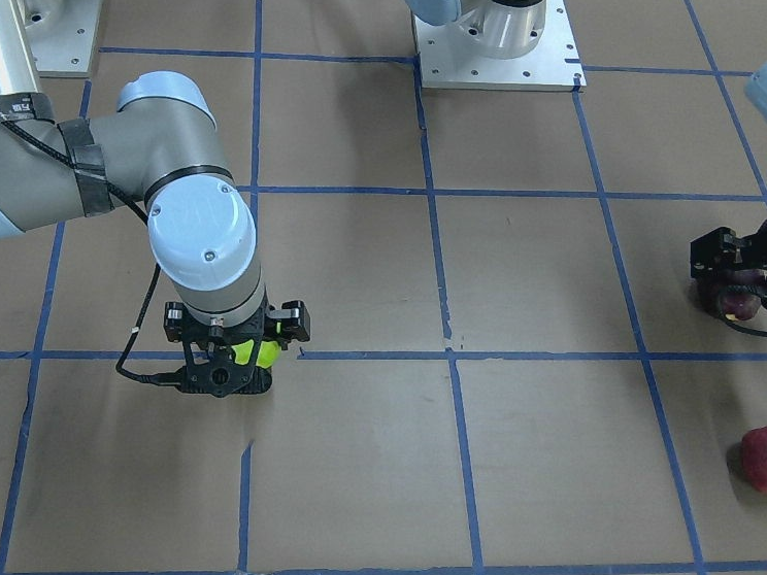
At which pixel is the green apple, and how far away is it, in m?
(243, 349), 0.649 m
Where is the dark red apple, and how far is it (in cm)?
(709, 291), 87.7 cm
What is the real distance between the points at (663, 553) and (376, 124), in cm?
63.8
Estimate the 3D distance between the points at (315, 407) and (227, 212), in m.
0.38
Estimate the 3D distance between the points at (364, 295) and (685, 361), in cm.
39.7
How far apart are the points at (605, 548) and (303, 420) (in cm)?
34.9
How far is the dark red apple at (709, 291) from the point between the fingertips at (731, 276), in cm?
3.1
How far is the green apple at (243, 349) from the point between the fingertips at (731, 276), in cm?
61.9
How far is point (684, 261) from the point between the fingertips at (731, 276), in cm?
7.6
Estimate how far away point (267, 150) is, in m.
1.00
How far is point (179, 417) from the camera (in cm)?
81.3
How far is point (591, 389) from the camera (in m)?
0.86
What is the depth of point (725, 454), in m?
0.82
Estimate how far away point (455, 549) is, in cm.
75.9
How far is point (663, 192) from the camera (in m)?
1.00
